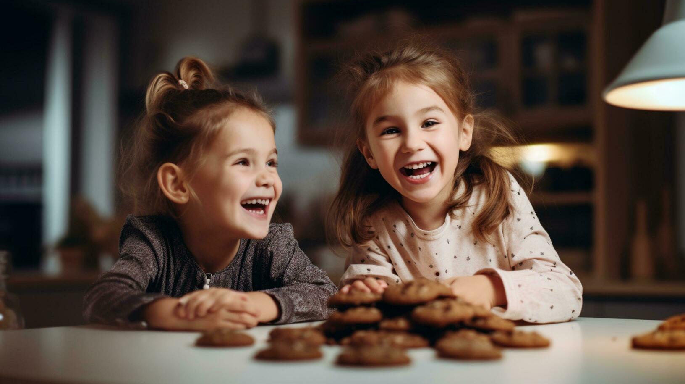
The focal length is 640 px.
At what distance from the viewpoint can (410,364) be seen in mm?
592

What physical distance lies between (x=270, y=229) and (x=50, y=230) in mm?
3660

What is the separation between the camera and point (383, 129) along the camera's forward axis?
117cm

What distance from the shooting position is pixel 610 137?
286cm

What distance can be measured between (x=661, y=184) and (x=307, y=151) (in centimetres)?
209

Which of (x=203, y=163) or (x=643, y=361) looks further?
(x=203, y=163)

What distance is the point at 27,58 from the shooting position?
4.21 metres

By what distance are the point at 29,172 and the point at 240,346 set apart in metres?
4.06

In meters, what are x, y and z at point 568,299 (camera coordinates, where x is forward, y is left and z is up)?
(1.02, -0.35, -0.17)

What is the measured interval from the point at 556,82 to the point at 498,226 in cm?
224

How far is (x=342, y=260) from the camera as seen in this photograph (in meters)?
3.51

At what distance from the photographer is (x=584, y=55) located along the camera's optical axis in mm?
3155

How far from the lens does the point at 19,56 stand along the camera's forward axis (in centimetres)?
416

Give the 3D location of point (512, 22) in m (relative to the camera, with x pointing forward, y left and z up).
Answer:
(3.31, -0.87, 0.87)

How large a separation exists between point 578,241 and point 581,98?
27.5 inches

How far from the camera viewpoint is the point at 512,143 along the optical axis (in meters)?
1.41

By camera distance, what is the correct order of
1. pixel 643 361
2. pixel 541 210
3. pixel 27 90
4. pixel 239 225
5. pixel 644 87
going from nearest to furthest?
1. pixel 643 361
2. pixel 239 225
3. pixel 644 87
4. pixel 541 210
5. pixel 27 90

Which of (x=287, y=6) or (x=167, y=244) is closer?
(x=167, y=244)

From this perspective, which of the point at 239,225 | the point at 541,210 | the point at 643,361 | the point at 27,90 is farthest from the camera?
the point at 27,90

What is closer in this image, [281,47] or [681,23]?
[681,23]

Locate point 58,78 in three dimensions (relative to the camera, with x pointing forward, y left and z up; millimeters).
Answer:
(4439, 1973, 786)

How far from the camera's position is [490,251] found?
4.03ft

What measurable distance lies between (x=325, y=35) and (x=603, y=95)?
2.87 m
